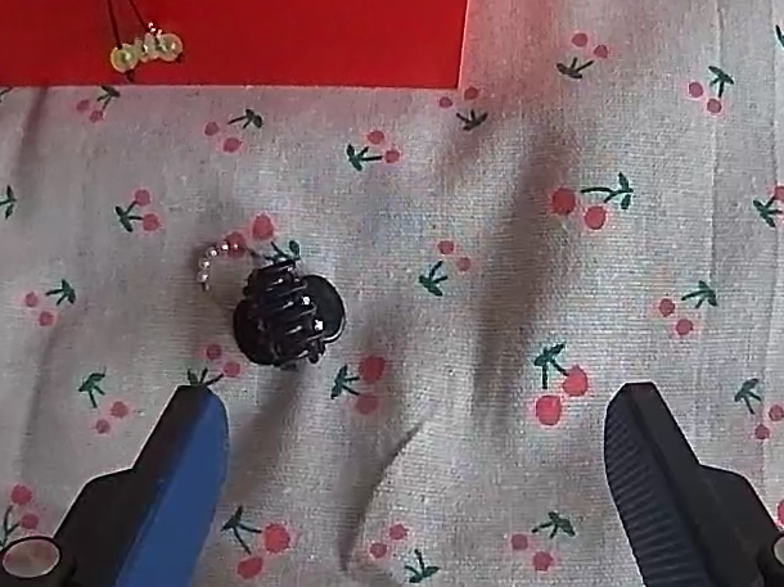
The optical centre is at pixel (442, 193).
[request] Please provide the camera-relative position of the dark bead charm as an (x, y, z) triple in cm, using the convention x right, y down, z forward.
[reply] (-2.8, 2.5, 16.8)
